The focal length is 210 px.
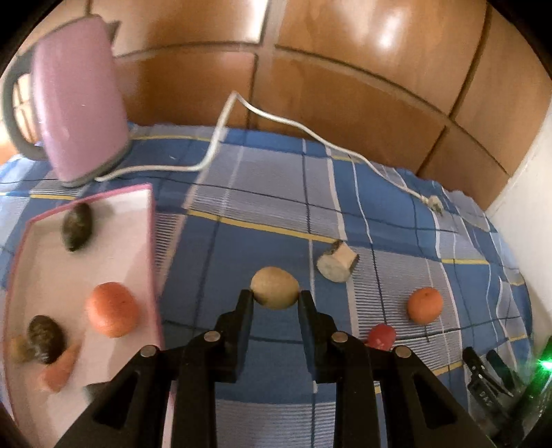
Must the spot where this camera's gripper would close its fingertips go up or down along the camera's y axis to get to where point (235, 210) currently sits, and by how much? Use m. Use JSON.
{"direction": "up", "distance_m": 0.066}

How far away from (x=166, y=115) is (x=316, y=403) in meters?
0.481

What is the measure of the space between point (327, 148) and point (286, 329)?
286 millimetres

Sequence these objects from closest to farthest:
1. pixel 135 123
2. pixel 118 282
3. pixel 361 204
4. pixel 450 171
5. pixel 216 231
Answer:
pixel 118 282 < pixel 216 231 < pixel 361 204 < pixel 135 123 < pixel 450 171

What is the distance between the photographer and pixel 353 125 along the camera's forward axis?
33.3 cm

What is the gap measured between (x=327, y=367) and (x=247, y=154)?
0.947 ft

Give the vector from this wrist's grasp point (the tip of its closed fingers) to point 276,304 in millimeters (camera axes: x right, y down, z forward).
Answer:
(1, 1, -17)

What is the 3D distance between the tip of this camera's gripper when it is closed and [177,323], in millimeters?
80

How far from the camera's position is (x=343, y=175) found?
0.965ft

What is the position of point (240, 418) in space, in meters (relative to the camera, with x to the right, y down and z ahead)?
(-0.024, 0.125, 0.108)

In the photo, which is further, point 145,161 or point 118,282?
point 145,161

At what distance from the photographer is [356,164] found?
0.299 metres

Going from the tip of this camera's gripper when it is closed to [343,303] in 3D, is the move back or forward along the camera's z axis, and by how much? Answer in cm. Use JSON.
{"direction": "forward", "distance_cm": 5.3}

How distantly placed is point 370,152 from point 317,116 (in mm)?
133

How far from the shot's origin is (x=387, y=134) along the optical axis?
335 millimetres

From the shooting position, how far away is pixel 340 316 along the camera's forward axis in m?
0.175

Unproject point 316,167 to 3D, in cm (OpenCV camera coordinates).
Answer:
(6.3, -10.9, 29.9)

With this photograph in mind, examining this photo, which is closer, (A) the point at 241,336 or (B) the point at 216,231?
(A) the point at 241,336

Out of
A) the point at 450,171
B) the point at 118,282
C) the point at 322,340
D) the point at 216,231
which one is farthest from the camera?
the point at 450,171

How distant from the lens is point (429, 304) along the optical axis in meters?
0.161

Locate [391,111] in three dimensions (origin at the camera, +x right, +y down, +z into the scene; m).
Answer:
(0.217, -0.241, 0.296)

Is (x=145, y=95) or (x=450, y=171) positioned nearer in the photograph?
(x=145, y=95)

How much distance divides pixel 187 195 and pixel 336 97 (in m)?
0.293

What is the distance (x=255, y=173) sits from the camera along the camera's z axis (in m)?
0.265

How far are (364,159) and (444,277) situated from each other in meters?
0.234

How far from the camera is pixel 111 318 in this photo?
0.329 feet

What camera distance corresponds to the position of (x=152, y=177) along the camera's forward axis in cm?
22.5
